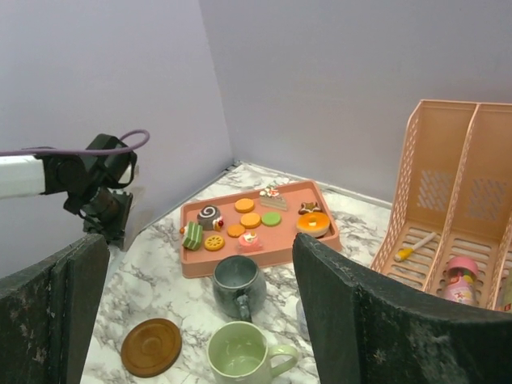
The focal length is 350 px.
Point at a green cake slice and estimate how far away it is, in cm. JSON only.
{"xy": [192, 230], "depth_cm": 78.9}
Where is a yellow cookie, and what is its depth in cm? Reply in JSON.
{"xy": [214, 242], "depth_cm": 77.6}
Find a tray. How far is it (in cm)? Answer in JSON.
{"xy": [200, 260], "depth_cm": 72.7}
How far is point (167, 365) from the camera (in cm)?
58.0
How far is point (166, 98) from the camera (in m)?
0.920
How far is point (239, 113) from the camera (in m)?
1.024
